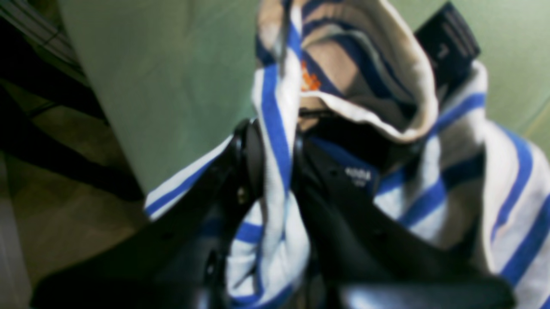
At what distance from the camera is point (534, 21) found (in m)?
0.173

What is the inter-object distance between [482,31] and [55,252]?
1.632m

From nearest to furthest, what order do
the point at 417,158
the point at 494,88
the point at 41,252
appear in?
1. the point at 417,158
2. the point at 494,88
3. the point at 41,252

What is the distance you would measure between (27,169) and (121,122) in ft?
5.248

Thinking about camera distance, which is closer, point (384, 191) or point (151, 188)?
point (384, 191)

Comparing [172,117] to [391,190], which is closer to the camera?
[391,190]

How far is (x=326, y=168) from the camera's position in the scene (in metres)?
0.084

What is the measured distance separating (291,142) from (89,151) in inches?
56.02

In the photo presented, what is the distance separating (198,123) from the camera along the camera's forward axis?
0.665 ft

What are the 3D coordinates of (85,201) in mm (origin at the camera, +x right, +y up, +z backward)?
(-937, -230, -1152)

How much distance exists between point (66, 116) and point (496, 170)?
1.693 metres

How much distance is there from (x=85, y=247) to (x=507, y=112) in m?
1.479

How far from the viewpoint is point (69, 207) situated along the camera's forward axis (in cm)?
115.7

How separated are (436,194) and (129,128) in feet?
0.795

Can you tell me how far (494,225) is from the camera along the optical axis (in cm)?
11.7

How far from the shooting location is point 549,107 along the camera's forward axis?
0.513 ft

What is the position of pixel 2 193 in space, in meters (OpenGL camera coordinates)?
(-1.441, -0.206, -1.214)

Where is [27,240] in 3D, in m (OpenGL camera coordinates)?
(-1.239, -0.426, -1.152)

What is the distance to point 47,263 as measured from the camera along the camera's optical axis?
3.624 feet

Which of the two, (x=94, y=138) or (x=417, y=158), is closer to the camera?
(x=417, y=158)

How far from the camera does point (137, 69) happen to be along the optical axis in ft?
0.758

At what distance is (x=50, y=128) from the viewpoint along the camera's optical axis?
125.6cm

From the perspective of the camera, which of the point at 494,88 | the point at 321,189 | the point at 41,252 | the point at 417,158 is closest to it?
the point at 321,189
